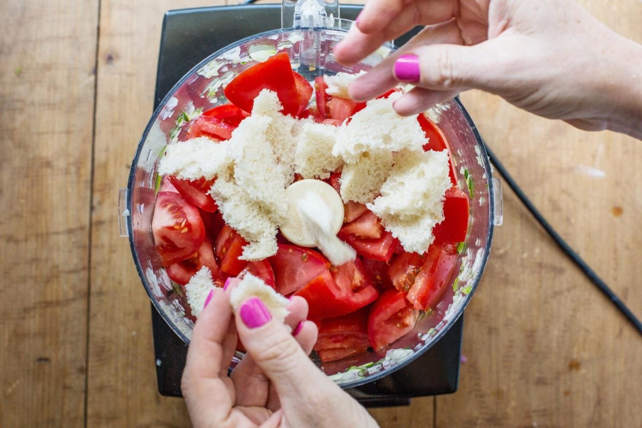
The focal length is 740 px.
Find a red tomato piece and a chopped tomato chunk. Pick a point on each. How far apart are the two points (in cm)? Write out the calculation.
Red tomato piece: at (338, 291), depth ≈ 39.9 cm
Chopped tomato chunk: at (266, 80), depth ≈ 40.6 cm
Gap across the image ≈ 12.2 cm
Depth gap = 40.6 - 39.9 = 0.7 cm
Distance = sqrt(gap across the image^2 + depth gap^2) = sqrt(12.2^2 + 0.7^2) = 12.2 cm
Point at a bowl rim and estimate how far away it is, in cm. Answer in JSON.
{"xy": [414, 353], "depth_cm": 40.1}
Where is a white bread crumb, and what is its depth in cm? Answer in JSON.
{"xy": [414, 198], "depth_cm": 38.3}
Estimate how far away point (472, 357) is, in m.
0.50
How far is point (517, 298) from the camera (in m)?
0.50
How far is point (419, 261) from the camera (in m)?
0.41
